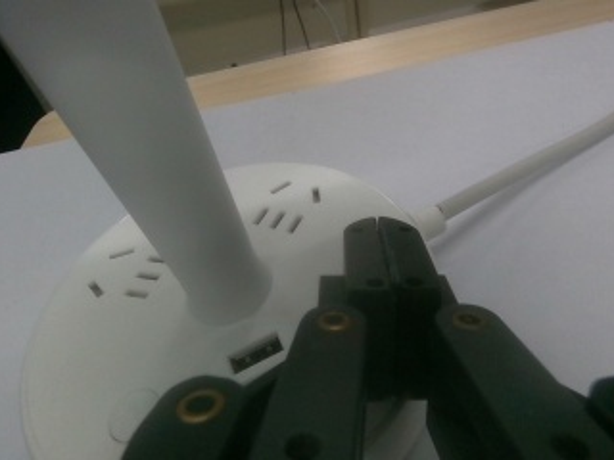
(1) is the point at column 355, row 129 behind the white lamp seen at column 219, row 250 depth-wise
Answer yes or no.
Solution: Yes
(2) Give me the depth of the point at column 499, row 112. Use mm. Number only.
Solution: 198
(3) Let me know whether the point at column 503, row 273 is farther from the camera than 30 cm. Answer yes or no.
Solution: No
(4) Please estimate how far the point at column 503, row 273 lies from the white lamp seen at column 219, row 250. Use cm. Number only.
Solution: 9.7
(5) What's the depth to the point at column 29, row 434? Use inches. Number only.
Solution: 4.0
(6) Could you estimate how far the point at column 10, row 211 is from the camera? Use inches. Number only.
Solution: 8.6
